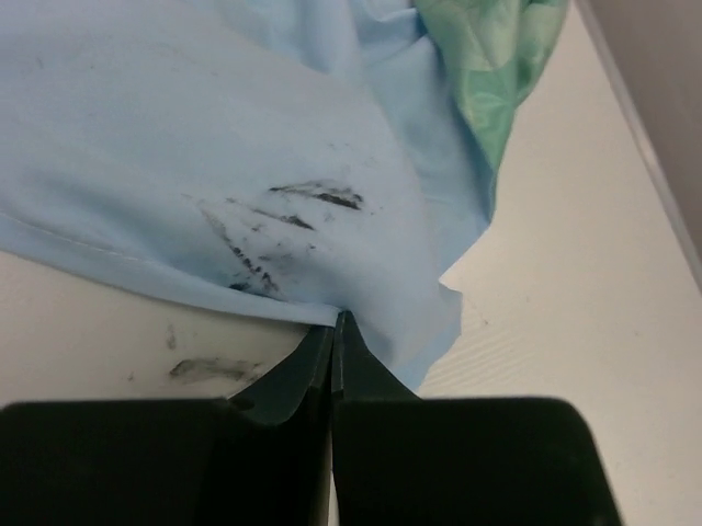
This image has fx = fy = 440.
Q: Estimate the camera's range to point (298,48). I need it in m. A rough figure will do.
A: approx. 0.22m
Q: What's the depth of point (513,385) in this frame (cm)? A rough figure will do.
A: approx. 31cm
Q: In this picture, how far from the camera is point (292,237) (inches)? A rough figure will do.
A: approx. 7in
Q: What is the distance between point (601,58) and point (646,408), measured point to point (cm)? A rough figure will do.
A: approx. 29cm
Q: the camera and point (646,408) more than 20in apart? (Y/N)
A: N
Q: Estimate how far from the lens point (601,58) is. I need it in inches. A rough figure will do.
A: approx. 14in
